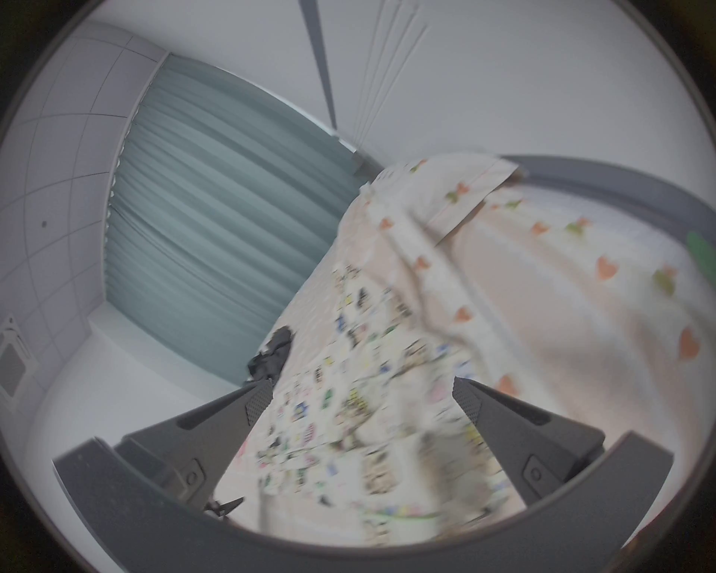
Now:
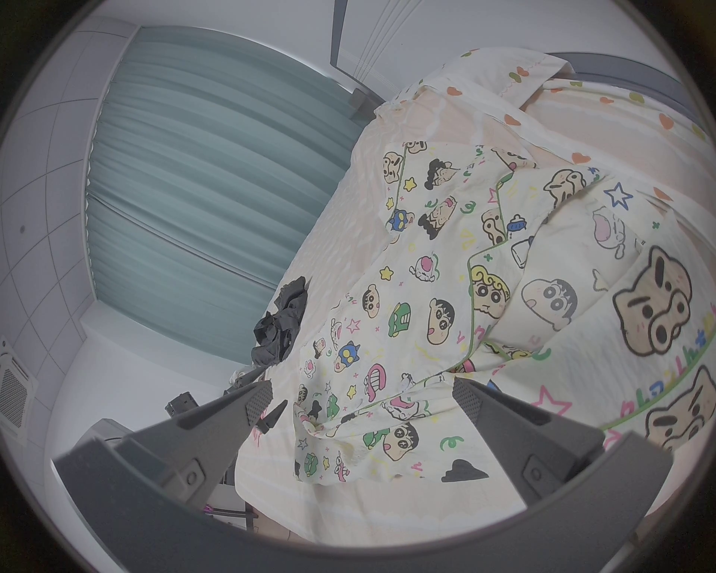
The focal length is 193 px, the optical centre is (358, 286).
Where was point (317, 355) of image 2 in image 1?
[286, 403]
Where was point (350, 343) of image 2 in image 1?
[302, 403]
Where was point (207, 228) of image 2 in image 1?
[217, 261]
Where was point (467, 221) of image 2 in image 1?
[369, 346]
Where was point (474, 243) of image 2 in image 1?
[367, 366]
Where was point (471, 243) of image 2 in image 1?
[366, 366]
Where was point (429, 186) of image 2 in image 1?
[358, 306]
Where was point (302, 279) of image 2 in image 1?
[288, 331]
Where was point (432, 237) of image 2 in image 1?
[351, 349]
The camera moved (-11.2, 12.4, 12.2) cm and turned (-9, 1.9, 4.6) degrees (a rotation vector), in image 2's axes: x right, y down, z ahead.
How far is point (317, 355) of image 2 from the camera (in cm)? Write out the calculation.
Match in image 1: (286, 403)
Lens distortion: too large to triangulate
Depth ~ 42.5 cm
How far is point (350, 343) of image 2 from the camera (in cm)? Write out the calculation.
Match in image 1: (302, 403)
Lens distortion: too large to triangulate
Depth ~ 32.4 cm
